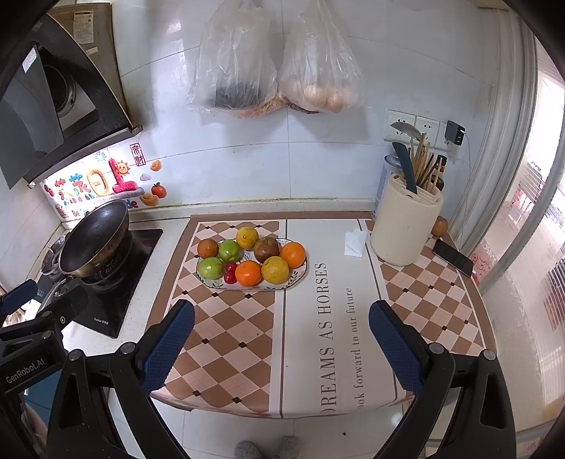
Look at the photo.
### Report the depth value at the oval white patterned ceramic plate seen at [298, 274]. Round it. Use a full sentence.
In camera coordinates, the oval white patterned ceramic plate seen at [298, 274] has a depth of 0.50 meters.

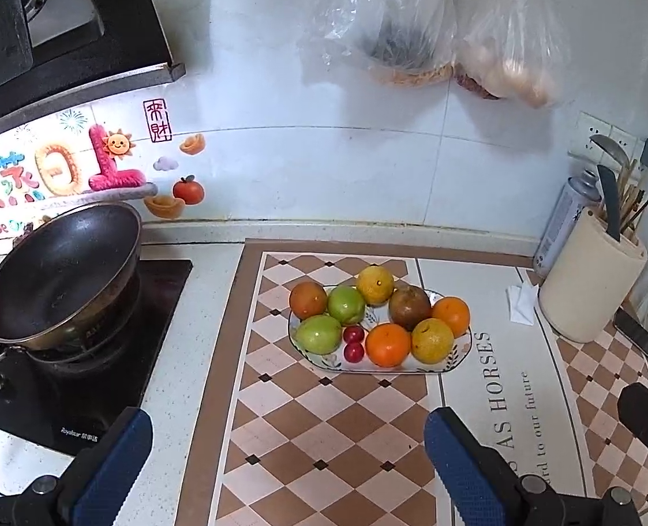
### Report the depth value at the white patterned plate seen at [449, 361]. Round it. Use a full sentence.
In camera coordinates, the white patterned plate seen at [449, 361] has a depth of 0.47 meters.

